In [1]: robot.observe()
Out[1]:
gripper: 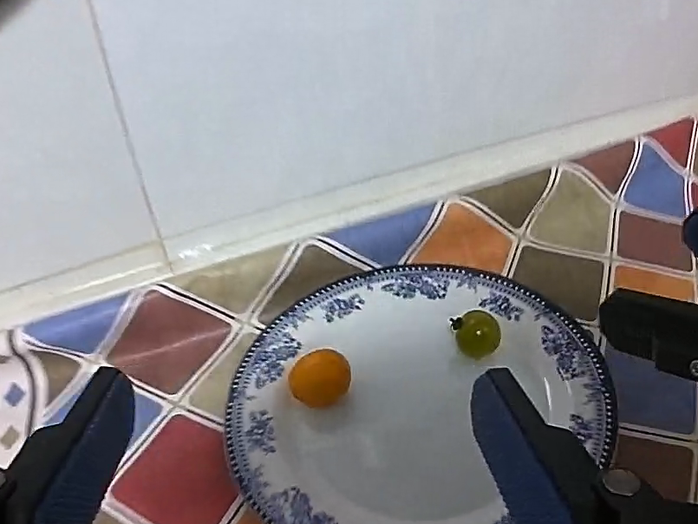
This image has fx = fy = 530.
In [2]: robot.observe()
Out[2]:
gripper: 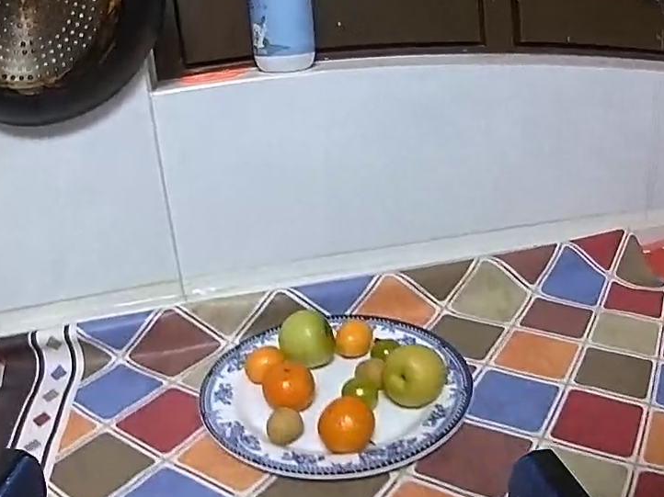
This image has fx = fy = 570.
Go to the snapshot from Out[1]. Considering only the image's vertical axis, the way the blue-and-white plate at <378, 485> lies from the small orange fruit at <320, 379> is down.
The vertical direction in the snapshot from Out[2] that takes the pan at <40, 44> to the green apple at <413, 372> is down.
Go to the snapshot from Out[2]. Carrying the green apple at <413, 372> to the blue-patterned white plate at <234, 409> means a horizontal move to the left in the frame.
